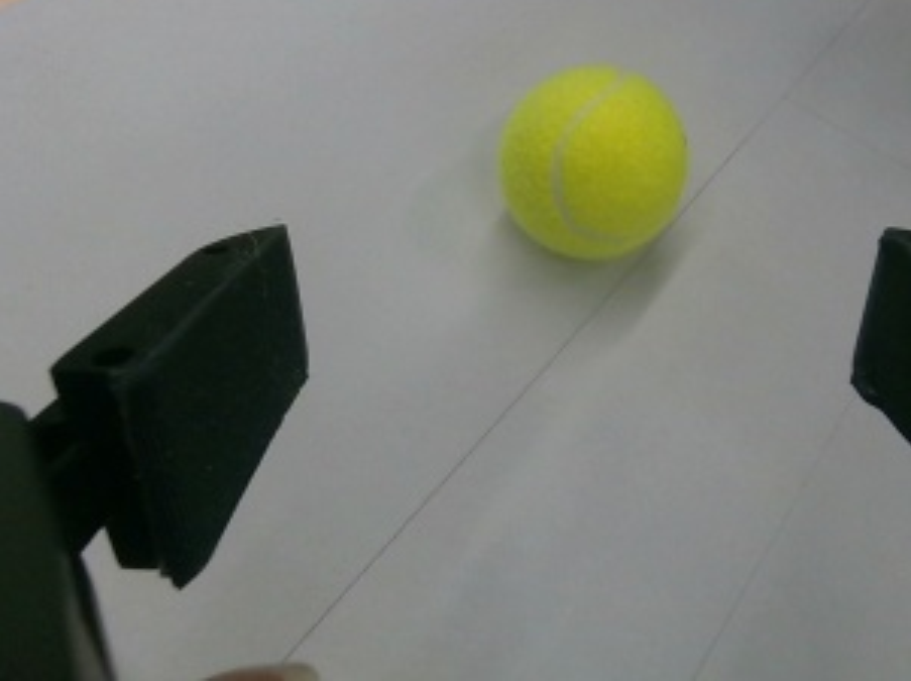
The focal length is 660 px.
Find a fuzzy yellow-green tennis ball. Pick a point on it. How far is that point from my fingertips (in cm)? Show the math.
Where the fingertips would meet: pixel (568, 289), depth ≈ 10.8 cm
Fuzzy yellow-green tennis ball: pixel (594, 137), depth ≈ 20.4 cm
Forward = object depth − fingertip depth = 20.4 − 10.8 = 9.6 cm
Right of the fingertips ≈ 1.3 cm
Down from the fingertips ≈ -5.2 cm
Straight-line distance = √(forward² + right² + down²) = √(9.6² + 1.3² + (-5.2)²) = 11.0 cm
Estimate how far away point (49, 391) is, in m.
0.206
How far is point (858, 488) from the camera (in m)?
0.218
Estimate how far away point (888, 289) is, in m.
0.088
